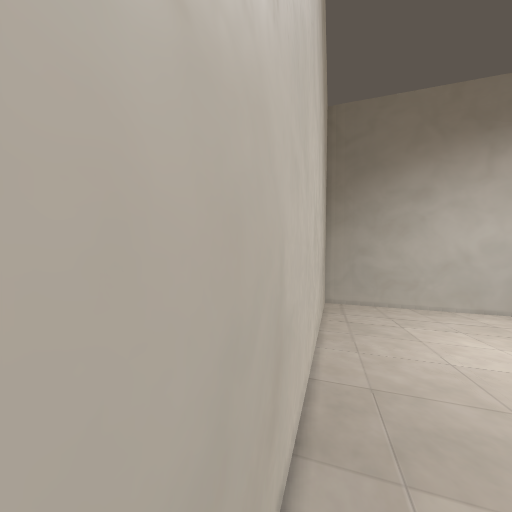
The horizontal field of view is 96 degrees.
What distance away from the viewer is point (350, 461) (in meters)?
0.451

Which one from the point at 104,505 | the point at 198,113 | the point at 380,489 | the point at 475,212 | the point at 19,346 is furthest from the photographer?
the point at 475,212

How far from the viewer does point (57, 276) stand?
6.2 cm

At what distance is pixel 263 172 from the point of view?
245mm

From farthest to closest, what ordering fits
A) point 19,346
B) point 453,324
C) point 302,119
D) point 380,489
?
point 453,324 > point 302,119 > point 380,489 > point 19,346

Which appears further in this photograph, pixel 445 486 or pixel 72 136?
pixel 445 486

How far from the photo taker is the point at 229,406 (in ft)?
0.555

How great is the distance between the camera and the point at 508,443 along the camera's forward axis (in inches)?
20.31

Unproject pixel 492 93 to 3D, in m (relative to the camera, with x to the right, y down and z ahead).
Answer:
(2.593, -1.781, 2.511)

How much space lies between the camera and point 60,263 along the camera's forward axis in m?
0.062

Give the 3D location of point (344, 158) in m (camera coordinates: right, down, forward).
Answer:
(1.138, -1.254, 2.945)

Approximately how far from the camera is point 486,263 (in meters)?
2.417

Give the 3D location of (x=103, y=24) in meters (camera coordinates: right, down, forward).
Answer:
(-0.049, -0.074, 0.073)

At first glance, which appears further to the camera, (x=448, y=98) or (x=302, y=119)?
(x=448, y=98)

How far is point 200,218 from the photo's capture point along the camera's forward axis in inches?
5.06

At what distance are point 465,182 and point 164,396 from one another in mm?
3489

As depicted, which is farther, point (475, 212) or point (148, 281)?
point (475, 212)

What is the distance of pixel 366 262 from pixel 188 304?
2991 mm

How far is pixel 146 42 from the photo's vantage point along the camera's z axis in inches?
3.54

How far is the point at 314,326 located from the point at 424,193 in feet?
8.267

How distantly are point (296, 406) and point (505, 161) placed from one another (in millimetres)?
3466

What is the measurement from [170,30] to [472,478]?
0.745 m

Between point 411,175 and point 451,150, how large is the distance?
46.5cm
